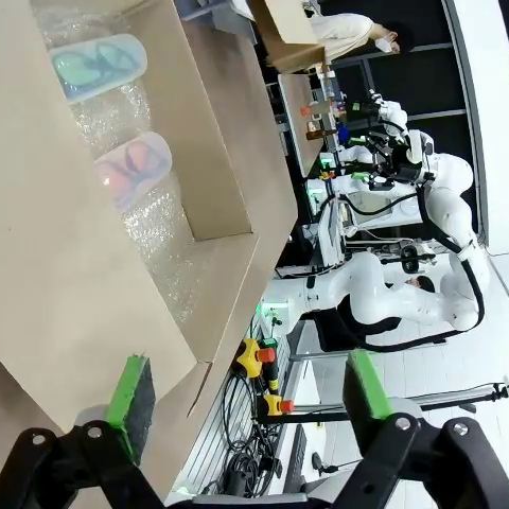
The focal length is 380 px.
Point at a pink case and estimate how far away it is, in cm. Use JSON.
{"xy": [132, 167], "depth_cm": 42.5}
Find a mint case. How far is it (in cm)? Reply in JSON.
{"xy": [95, 65], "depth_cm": 35.1}
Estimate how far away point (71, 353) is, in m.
0.241
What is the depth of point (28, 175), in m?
0.210
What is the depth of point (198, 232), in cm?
55.3
